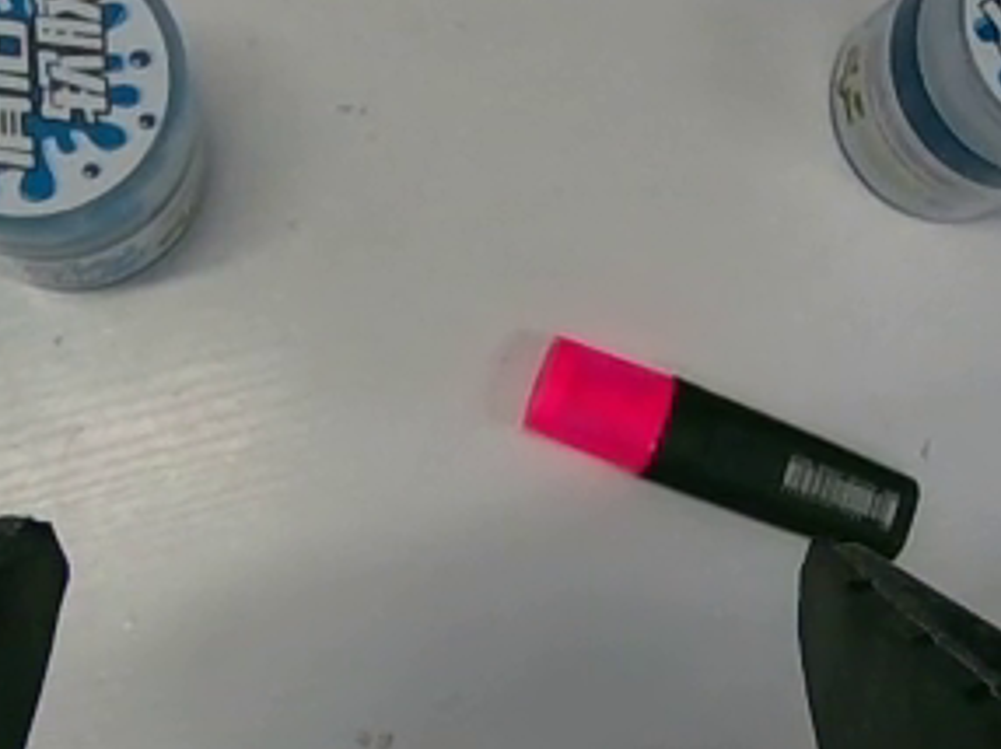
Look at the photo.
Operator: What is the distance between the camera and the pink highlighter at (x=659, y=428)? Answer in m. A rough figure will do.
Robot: 0.34 m
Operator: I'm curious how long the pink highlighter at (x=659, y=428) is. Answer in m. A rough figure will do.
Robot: 0.10 m
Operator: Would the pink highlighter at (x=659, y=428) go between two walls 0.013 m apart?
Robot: Nope
